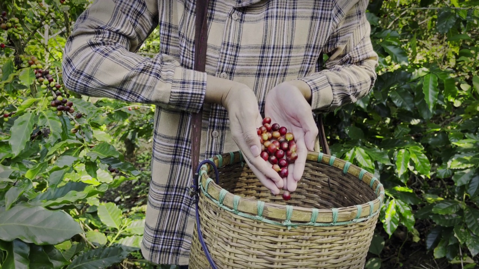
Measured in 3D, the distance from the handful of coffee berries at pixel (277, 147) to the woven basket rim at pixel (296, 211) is 21.7 cm.
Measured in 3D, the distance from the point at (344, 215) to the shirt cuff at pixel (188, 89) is 34.9 cm.
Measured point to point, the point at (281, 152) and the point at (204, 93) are 17.7 cm apart.
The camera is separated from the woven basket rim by 76.2 cm.
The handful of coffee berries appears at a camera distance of 96.0 cm.
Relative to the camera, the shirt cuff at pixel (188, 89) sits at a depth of 92.3 cm.
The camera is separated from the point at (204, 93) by 93.2 cm.
